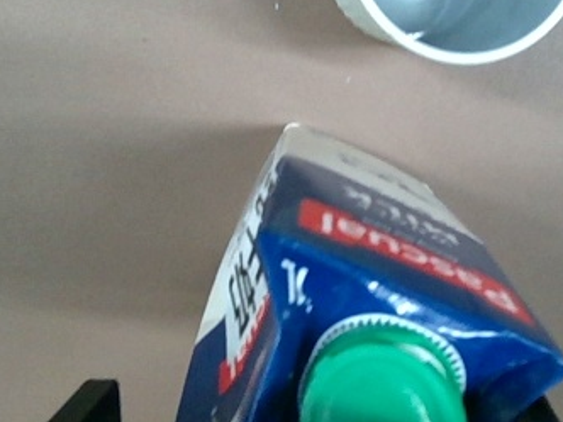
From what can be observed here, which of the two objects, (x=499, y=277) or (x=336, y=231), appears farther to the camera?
(x=499, y=277)

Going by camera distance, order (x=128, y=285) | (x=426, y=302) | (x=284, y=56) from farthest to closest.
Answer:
(x=128, y=285), (x=284, y=56), (x=426, y=302)

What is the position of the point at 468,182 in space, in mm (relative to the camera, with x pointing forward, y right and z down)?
(313, 92, -14)

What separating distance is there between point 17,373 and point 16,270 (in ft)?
0.172

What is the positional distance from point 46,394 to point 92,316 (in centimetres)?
4.7

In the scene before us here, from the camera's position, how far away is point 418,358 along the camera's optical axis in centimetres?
11.8

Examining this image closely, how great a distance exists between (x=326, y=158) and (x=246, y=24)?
0.090m

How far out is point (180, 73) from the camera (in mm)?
298

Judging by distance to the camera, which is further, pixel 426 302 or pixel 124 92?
pixel 124 92

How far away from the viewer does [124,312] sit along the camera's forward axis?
0.328m

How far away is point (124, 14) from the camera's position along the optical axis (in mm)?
291

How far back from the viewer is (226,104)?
11.87 inches

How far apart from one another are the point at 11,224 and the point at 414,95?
195mm

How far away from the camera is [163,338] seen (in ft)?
1.087

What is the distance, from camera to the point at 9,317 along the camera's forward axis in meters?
0.327

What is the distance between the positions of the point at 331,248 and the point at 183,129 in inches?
7.24

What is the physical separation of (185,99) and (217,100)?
0.047 ft

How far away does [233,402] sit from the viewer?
140 mm

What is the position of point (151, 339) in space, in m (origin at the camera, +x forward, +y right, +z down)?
(0.332, -0.062, 0.062)

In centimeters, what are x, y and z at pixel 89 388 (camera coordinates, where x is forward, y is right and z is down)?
(15.1, -4.1, 3.9)

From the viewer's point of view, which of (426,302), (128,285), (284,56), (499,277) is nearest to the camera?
(426,302)

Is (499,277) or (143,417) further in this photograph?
(143,417)

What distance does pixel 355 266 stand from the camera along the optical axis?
129 millimetres
